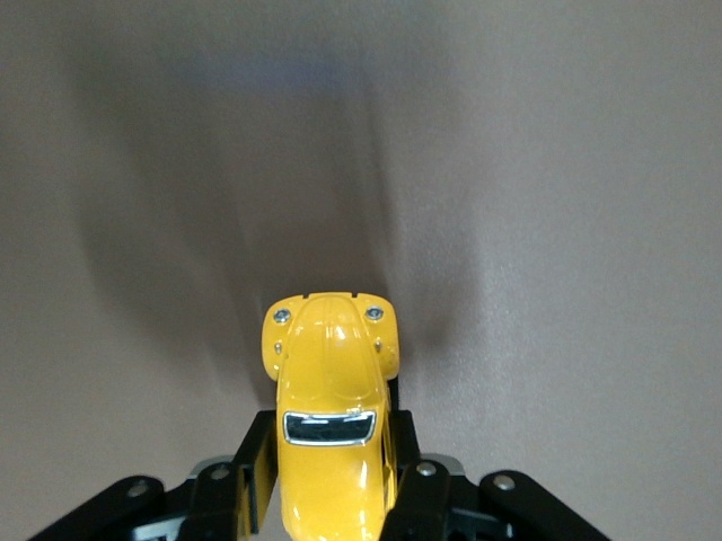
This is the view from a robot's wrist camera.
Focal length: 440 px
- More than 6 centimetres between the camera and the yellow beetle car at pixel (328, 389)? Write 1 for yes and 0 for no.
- 1
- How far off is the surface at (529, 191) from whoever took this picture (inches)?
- 6 inches
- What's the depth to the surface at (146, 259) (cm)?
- 15 centimetres
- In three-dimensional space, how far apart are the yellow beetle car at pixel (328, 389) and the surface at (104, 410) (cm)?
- 10 centimetres
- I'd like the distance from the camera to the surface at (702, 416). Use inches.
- 6 inches
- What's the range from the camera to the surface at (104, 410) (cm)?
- 17 centimetres
